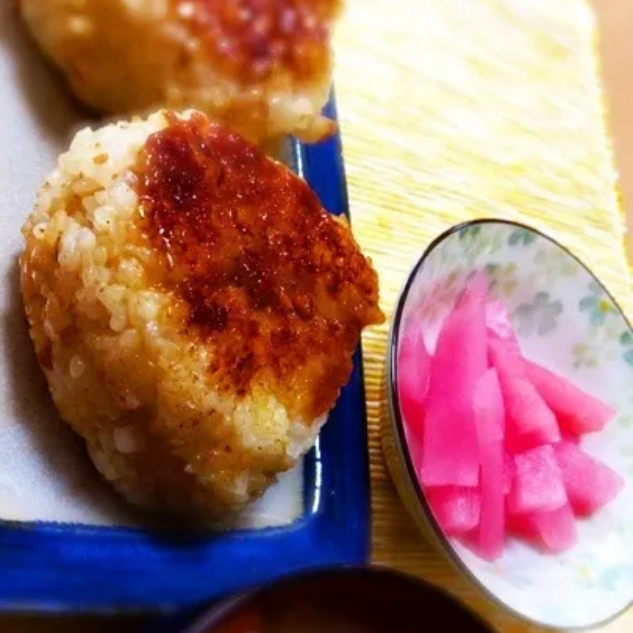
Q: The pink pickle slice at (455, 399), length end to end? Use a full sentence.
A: From one end to the other, the pink pickle slice at (455, 399) is roughly 4.3cm.
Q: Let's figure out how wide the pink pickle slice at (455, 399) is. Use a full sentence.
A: A gripper closing on the pink pickle slice at (455, 399) needs an opening of about 1.0cm.
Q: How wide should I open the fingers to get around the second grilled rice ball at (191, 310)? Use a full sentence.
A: Side to side, the width of the second grilled rice ball at (191, 310) is about 7.8cm.
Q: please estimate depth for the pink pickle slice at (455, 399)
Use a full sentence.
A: The camera depth at the pink pickle slice at (455, 399) is 34.5cm.
